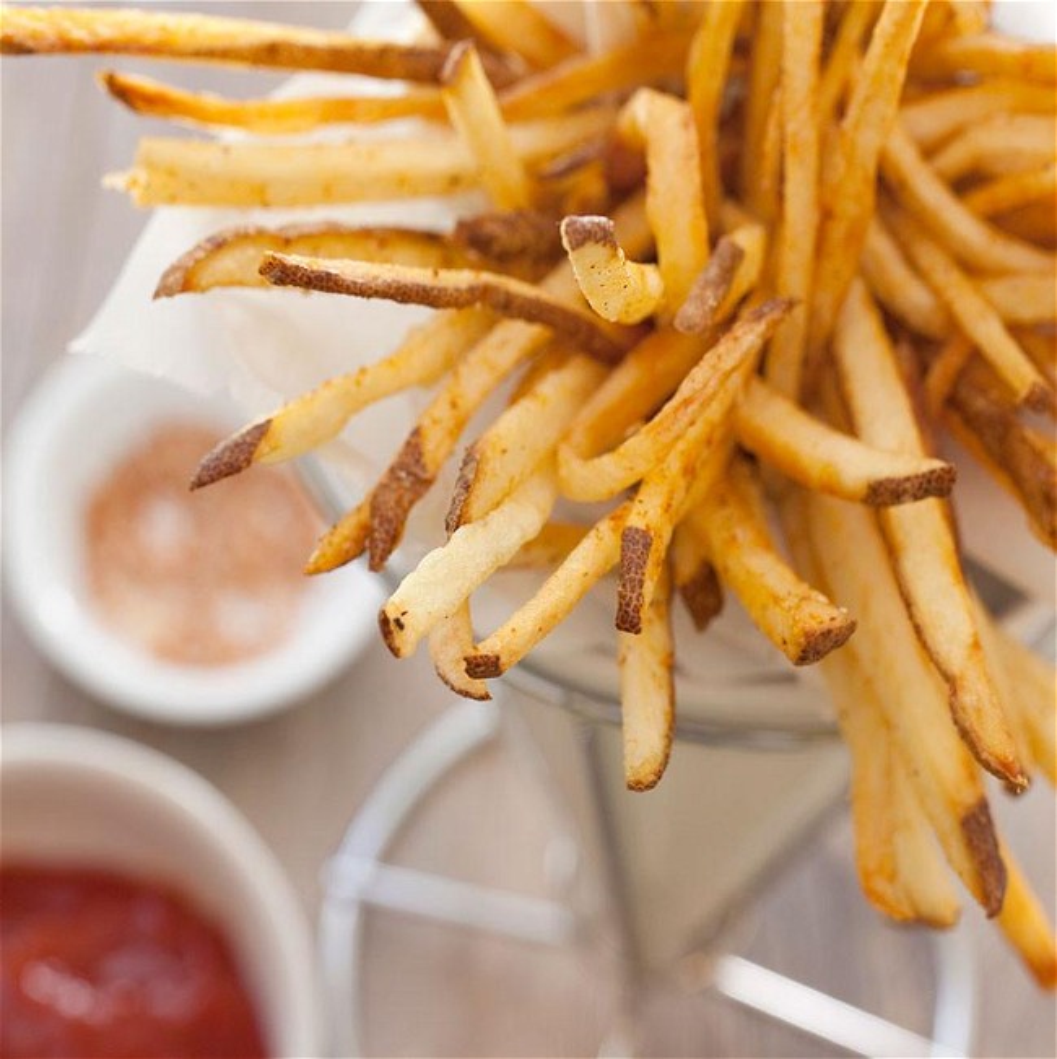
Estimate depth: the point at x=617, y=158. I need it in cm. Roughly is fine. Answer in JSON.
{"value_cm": 40}

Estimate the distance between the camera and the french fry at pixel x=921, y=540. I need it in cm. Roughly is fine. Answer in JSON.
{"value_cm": 37}

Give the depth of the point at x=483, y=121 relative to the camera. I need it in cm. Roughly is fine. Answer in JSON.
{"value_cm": 39}

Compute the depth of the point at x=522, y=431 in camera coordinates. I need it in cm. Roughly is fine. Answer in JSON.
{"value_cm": 37}

